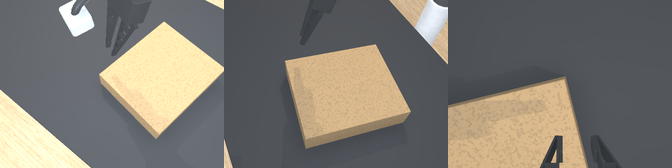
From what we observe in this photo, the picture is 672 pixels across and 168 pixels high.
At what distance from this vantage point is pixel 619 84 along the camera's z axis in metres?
0.252

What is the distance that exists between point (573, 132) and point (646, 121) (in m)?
0.114

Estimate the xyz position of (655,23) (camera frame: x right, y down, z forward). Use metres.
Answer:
(0.121, -0.076, 0.243)

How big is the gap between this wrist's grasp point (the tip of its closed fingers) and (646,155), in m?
0.167

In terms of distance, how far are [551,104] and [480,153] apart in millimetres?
97

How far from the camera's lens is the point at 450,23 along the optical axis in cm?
25.6

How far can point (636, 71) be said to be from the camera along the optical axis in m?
0.250

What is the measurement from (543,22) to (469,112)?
141mm

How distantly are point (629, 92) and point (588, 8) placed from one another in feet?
0.396

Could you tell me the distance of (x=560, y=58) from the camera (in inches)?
9.96

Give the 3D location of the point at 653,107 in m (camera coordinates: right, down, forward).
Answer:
(0.123, 0.031, 0.253)

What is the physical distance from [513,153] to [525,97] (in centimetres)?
6.3

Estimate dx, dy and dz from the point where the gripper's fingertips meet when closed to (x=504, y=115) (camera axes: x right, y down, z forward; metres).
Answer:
(-0.072, -0.009, 0.064)

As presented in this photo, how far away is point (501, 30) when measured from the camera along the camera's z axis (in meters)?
0.253

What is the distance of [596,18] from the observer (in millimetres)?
246

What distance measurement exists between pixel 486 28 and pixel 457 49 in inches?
1.94

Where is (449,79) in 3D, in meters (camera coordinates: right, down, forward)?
(-0.152, -0.006, 0.263)

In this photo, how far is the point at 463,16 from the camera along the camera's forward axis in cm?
25.4

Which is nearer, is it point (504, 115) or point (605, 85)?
point (504, 115)

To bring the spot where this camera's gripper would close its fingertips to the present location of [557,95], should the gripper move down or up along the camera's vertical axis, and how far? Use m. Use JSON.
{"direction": "up", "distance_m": 0.031}

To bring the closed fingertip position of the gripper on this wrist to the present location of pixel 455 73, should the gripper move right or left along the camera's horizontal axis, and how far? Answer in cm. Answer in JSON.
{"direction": "left", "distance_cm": 15.6}

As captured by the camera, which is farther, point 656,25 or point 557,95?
point 656,25

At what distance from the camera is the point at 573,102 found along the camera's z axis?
0.258m

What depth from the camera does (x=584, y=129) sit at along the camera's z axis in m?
0.261

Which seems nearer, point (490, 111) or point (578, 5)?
point (490, 111)
